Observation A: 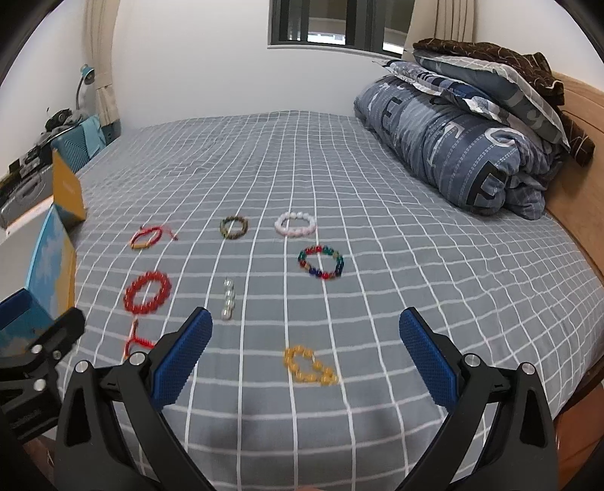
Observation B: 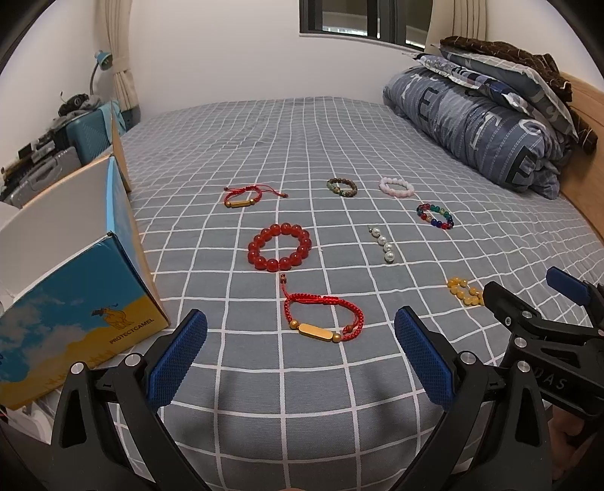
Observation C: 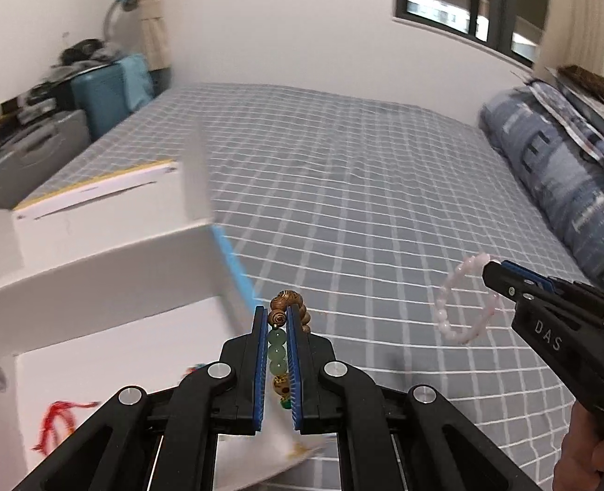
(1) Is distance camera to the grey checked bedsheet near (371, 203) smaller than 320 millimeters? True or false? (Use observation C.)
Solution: False
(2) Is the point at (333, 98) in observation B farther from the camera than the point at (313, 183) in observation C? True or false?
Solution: True
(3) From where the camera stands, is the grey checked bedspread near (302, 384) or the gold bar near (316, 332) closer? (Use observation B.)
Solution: The grey checked bedspread
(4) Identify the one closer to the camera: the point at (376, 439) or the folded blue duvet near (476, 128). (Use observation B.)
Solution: The point at (376, 439)
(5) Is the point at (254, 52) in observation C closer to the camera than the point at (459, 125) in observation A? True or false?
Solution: False
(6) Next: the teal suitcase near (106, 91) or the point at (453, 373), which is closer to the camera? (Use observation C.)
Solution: The point at (453, 373)
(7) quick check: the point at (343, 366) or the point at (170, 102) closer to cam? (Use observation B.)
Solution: The point at (343, 366)
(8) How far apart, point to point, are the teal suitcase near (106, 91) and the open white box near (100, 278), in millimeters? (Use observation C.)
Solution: Around 933 millimeters
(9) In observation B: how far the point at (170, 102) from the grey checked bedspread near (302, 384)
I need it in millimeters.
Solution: Around 1443 millimeters
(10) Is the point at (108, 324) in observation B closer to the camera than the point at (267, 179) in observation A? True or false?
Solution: True
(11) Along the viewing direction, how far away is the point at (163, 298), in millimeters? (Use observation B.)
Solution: Around 215 millimeters
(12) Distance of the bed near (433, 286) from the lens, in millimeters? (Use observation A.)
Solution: Around 294 millimeters
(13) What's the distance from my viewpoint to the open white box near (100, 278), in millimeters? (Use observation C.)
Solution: Around 242 millimeters
